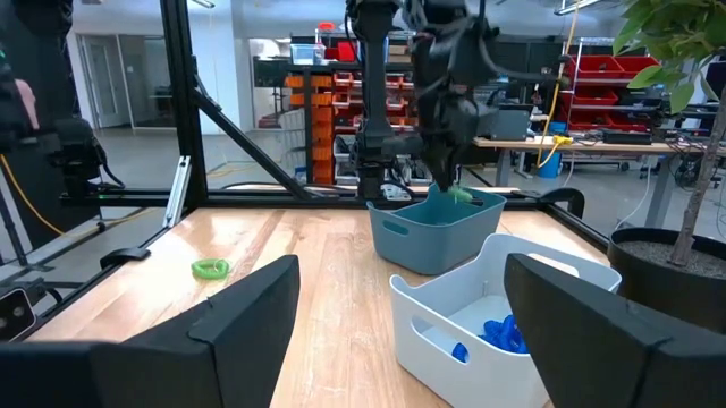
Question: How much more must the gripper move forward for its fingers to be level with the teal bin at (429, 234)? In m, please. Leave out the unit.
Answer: 0.326

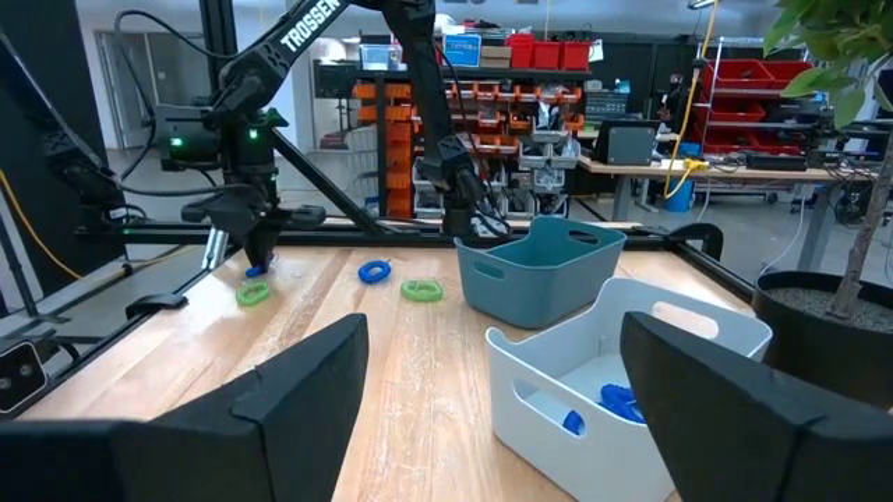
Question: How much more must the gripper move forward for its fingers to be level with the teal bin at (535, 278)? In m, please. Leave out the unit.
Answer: 0.327

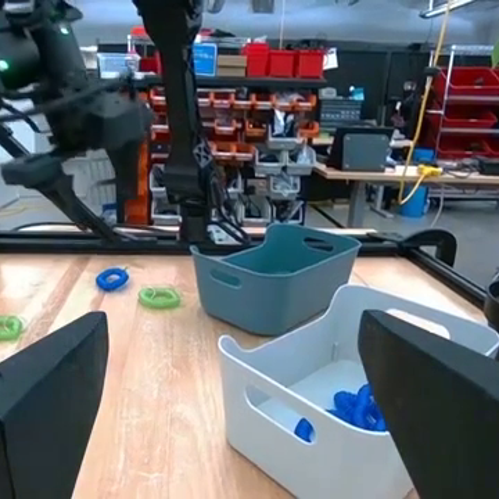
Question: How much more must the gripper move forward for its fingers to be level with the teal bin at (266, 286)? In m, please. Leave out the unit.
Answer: 0.327

